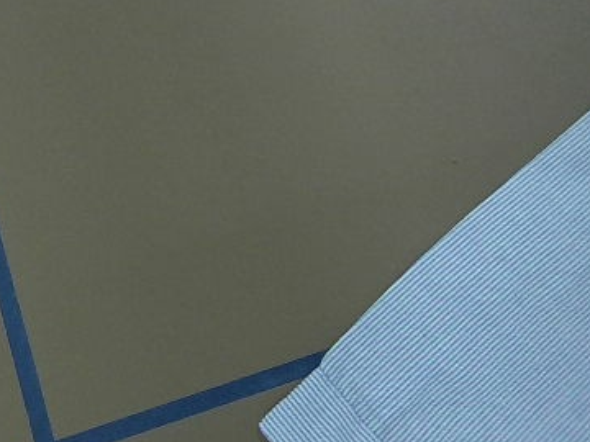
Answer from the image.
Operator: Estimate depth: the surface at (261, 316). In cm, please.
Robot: about 40.9 centimetres
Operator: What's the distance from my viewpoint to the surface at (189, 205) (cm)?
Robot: about 41.5 centimetres
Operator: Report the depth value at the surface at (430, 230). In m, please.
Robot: about 0.430 metres
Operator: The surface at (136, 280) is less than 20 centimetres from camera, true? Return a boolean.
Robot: false
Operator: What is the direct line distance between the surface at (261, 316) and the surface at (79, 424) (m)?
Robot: about 0.108 metres
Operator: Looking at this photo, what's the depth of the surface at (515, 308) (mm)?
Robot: about 424 millimetres
